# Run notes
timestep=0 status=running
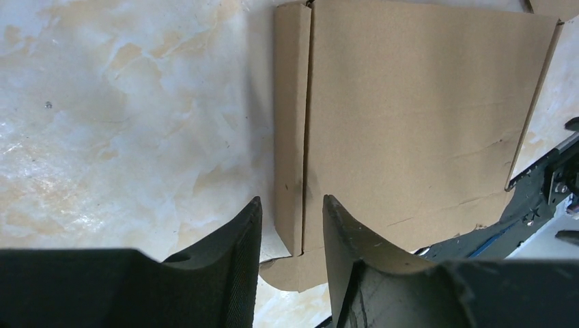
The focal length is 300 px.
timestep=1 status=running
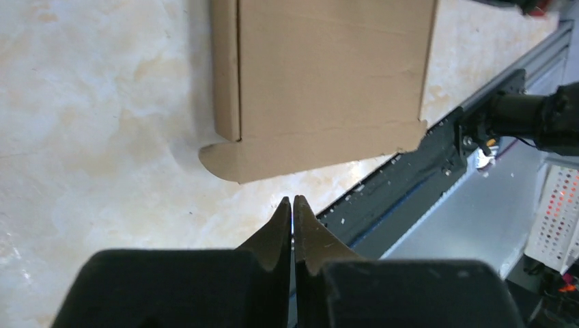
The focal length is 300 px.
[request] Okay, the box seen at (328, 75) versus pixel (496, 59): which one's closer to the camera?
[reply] box seen at (328, 75)
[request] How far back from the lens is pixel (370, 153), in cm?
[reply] 26.1
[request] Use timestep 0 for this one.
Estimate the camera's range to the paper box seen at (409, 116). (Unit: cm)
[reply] 17.0
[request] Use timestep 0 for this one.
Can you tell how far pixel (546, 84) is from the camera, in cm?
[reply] 27.6
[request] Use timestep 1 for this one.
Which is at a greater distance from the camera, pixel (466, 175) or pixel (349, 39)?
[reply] pixel (466, 175)
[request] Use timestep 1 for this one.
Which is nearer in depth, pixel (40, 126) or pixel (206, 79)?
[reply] pixel (40, 126)
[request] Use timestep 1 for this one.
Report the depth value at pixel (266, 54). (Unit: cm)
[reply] 18.3
